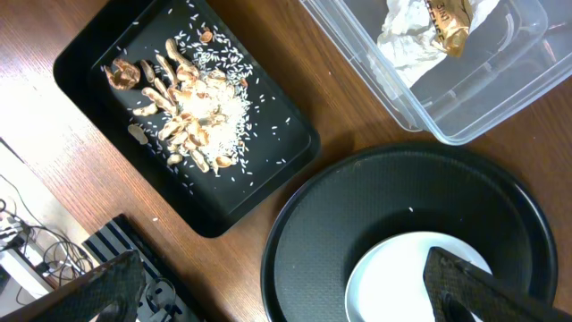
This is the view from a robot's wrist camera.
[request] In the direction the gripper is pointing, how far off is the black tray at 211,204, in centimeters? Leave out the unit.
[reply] 24.6
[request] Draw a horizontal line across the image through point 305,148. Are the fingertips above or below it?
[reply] Below.
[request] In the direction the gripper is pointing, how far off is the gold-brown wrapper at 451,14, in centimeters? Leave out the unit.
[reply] 24.8
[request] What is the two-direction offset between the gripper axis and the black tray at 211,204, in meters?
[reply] left: 0.098, then down: 0.145
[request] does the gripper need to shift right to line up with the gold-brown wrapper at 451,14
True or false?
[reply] True.
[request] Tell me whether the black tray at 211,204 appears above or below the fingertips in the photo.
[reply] Above.
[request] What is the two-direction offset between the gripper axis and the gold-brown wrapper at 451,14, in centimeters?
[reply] right: 16.3, then up: 7.8
